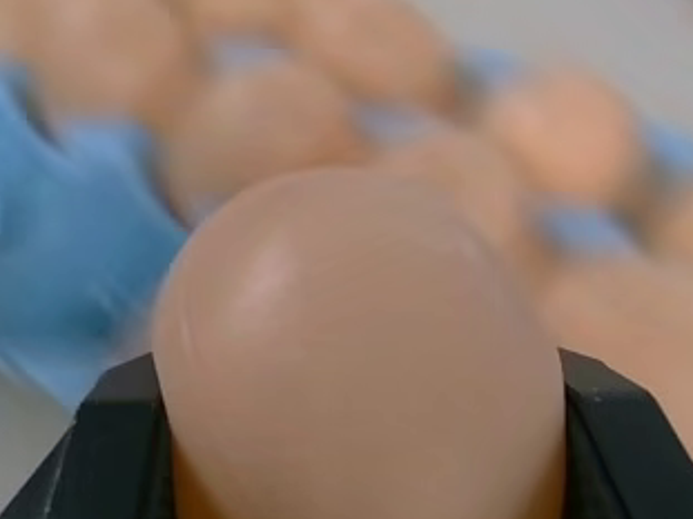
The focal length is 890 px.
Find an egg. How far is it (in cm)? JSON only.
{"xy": [364, 382], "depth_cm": 7.1}
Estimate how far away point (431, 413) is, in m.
0.070
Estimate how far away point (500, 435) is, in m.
0.071
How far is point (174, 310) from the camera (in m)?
0.078
